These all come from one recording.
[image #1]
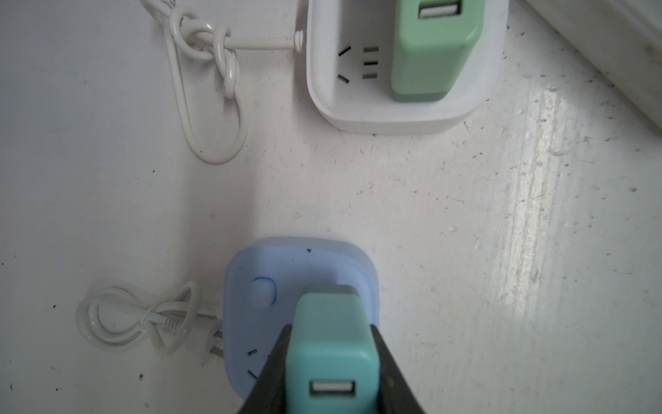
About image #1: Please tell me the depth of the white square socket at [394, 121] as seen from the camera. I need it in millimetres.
120mm
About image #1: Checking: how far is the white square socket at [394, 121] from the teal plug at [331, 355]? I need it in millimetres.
102mm
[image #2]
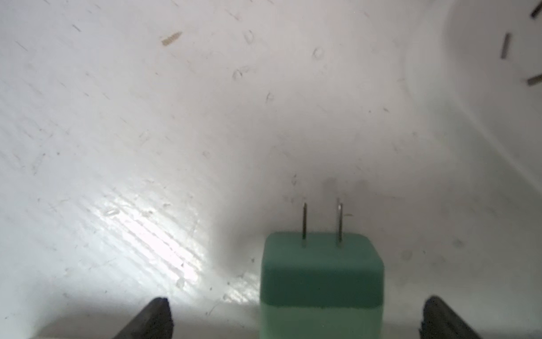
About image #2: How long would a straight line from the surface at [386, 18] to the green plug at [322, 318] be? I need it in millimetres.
102mm
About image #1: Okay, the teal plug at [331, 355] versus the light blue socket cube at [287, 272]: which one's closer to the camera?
the teal plug
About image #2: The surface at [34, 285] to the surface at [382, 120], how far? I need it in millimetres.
149mm
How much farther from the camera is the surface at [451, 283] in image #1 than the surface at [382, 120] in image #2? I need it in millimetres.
30mm
